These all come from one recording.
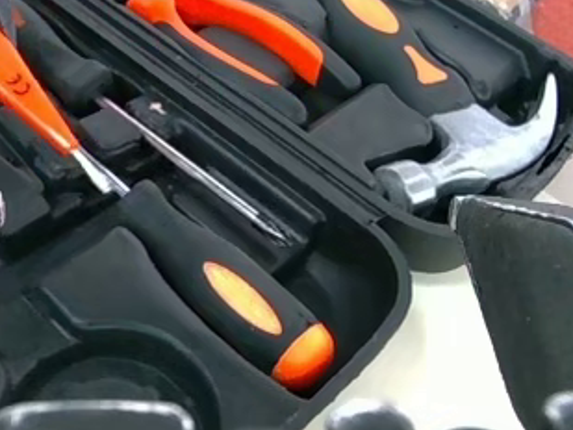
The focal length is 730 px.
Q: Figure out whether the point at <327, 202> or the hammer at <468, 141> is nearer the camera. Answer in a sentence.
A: Of the two, the hammer at <468, 141> and the point at <327, 202>, the one nearest the camera is the point at <327, 202>.
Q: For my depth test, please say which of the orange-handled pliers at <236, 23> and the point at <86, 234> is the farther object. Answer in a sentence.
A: Between the orange-handled pliers at <236, 23> and the point at <86, 234>, the object deeper in the scene is the orange-handled pliers at <236, 23>.
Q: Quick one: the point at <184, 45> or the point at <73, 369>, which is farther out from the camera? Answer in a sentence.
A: Given the point at <73, 369> and the point at <184, 45>, the farther one from the lens is the point at <184, 45>.
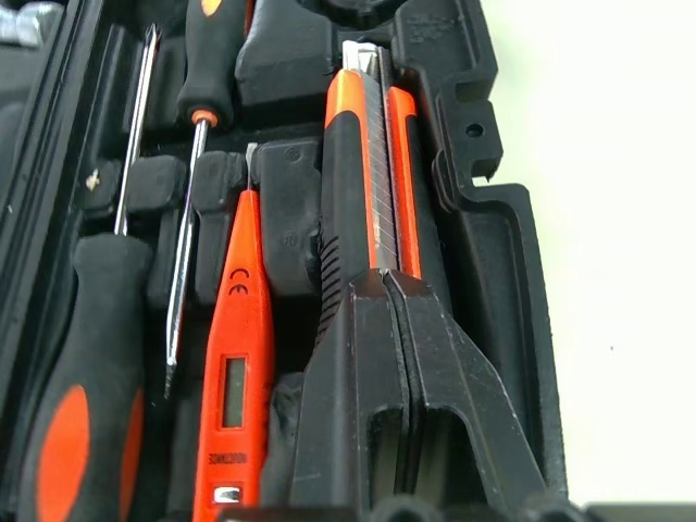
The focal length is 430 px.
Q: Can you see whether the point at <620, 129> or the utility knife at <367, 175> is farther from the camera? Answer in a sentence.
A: Depth comparison of the point at <620, 129> and the utility knife at <367, 175>: the farther is the point at <620, 129>.
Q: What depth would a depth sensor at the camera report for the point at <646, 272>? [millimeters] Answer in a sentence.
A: In this image, the depth of the point at <646, 272> is roughly 121 millimeters.
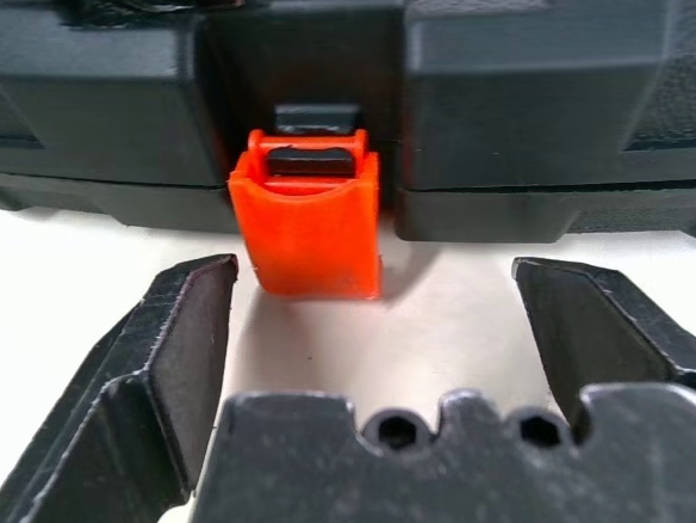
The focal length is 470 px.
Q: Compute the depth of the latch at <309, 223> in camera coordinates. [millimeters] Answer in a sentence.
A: The latch at <309, 223> is at a depth of 87 millimeters.
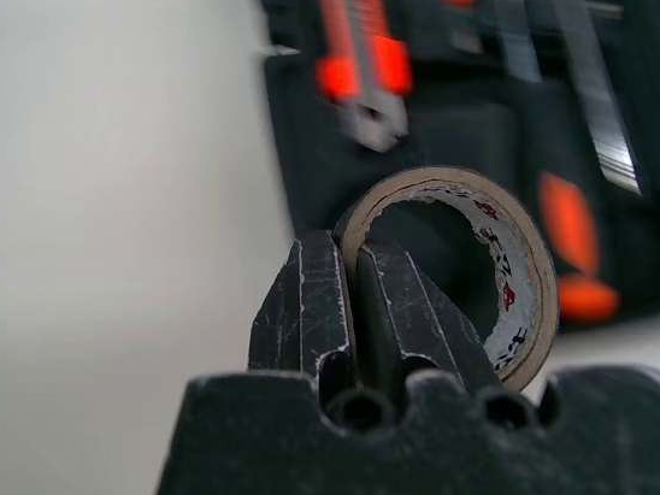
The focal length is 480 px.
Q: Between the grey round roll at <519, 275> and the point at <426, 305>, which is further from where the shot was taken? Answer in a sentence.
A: Of the two, the point at <426, 305> and the grey round roll at <519, 275>, the farther is the grey round roll at <519, 275>.
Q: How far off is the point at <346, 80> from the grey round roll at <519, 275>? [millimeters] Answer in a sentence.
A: A straight line from the grey round roll at <519, 275> to the point at <346, 80> would be 88 millimeters long.
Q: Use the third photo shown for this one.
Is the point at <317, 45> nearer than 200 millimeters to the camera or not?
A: Yes.
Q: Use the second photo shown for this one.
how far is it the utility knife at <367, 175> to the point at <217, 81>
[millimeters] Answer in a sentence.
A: The vector from the utility knife at <367, 175> to the point at <217, 81> has a length of 69 millimeters.
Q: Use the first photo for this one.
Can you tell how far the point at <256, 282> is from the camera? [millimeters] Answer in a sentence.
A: In camera coordinates, the point at <256, 282> has a depth of 222 millimeters.
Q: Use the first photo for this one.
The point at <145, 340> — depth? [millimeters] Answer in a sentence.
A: The point at <145, 340> sits 201 millimeters from the camera.
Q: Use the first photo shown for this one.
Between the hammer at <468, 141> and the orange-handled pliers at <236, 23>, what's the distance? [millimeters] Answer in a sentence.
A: The distance from the hammer at <468, 141> to the orange-handled pliers at <236, 23> is 104 millimeters.
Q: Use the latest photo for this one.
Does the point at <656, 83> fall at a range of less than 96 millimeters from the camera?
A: No.
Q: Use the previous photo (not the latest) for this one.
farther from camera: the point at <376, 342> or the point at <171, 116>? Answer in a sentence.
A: For the point at <376, 342> versus the point at <171, 116>, the deeper object is the point at <376, 342>.
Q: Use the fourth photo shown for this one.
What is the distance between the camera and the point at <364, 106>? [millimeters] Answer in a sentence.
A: The range from the camera to the point at <364, 106> is 162 millimeters.
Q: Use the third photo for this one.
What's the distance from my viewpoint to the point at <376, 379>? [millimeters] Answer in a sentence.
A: The scene depth at the point at <376, 379> is 106 millimeters.
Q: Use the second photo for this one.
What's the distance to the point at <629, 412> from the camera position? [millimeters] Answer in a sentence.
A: In camera coordinates, the point at <629, 412> has a depth of 110 millimeters.
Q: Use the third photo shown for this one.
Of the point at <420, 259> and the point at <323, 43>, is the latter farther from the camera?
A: No.
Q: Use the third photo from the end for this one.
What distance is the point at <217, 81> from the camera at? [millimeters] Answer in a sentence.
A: The distance from the camera to the point at <217, 81> is 143 millimeters.
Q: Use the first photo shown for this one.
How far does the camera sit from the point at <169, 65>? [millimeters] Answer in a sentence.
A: Looking through the camera, the point at <169, 65> is about 270 millimeters away.
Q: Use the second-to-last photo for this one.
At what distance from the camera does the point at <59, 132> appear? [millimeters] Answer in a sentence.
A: The camera sees the point at <59, 132> at a depth of 86 millimeters.
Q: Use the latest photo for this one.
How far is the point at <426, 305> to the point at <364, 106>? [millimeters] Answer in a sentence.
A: The distance separating the point at <426, 305> and the point at <364, 106> is roughly 106 millimeters.
